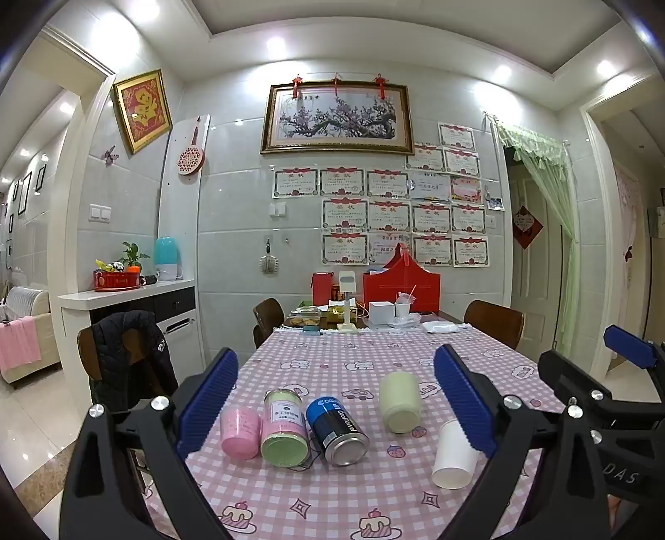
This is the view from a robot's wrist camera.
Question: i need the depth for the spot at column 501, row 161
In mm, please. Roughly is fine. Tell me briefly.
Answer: Roughly 1445 mm from the viewpoint.

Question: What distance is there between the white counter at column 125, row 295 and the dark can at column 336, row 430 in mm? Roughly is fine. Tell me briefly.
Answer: It's about 1100 mm.

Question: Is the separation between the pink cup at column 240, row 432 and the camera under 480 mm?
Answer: yes

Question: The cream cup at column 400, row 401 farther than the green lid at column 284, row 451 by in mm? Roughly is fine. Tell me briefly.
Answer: That's about 85 mm.

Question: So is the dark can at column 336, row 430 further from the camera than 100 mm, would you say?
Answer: yes

